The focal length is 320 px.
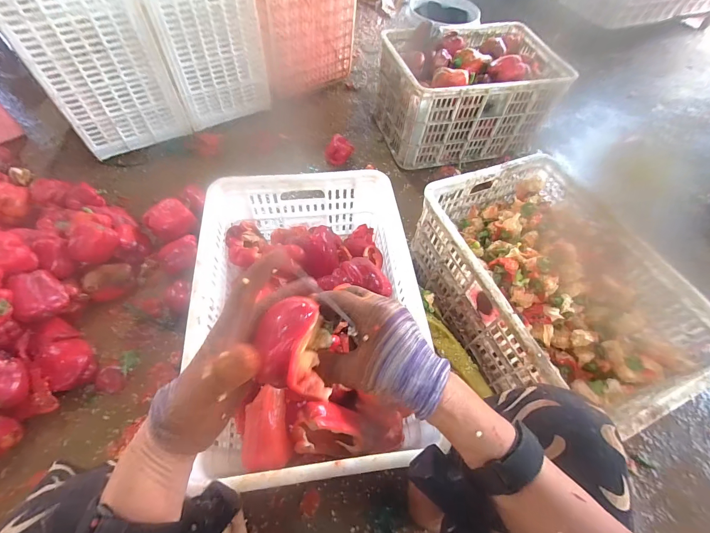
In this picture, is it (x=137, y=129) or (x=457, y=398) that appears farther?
(x=137, y=129)

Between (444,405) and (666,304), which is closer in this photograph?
(444,405)

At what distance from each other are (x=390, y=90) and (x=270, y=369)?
1027 mm

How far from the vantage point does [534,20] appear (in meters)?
1.73

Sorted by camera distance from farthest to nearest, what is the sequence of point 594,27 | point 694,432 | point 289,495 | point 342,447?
point 594,27, point 694,432, point 289,495, point 342,447

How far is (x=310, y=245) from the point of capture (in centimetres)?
64.1

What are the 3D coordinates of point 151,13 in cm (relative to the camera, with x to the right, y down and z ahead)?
(-52.1, -64.6, 82.7)

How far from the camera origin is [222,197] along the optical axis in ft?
2.09

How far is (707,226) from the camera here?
1.17m

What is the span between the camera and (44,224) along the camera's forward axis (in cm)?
77.7

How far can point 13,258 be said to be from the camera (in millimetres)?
638

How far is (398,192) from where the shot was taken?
3.388 ft

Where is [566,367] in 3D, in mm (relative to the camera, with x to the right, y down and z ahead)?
(431, 206, 657)

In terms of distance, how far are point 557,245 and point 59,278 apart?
3.510ft

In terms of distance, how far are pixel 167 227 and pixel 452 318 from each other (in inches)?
28.17

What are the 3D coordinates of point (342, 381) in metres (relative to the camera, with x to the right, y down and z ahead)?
(-0.010, 0.094, 0.263)

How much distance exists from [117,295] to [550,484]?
899mm

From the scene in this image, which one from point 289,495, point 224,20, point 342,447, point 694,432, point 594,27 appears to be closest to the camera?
point 342,447

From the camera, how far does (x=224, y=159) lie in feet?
3.43

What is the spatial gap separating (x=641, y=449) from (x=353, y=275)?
0.75 metres

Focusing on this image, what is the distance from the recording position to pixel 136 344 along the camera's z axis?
72.7 cm

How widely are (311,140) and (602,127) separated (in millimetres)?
1186

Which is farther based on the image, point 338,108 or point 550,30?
point 550,30
